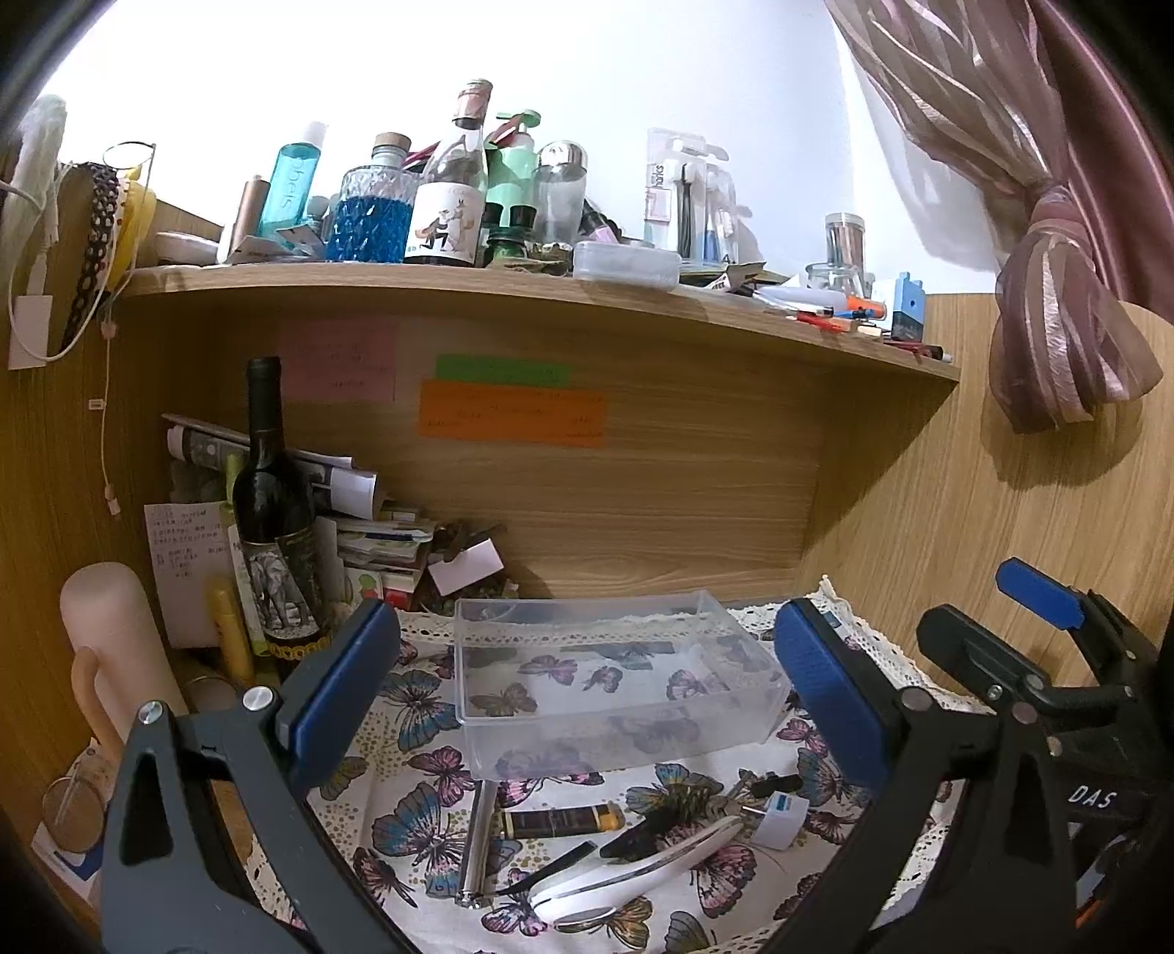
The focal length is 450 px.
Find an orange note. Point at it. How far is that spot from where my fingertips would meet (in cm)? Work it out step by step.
Where the fingertips would meet: pixel (586, 592), depth: about 13.1 cm
Orange note: pixel (454, 409), depth: about 46.6 cm
Forward = object depth - fingertip depth = 46.6 - 13.1 = 33.5 cm
Right of the fingertips: about -14.2 cm
Down from the fingertips: about -10.5 cm
Distance = sqrt(forward^2 + right^2 + down^2) = sqrt(33.5^2 + (-14.2)^2 + (-10.5)^2) = 37.9 cm
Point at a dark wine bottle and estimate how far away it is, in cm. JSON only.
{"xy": [271, 492], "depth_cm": 27.5}
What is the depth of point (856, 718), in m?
0.07
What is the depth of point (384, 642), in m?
0.09
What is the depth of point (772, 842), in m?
0.22
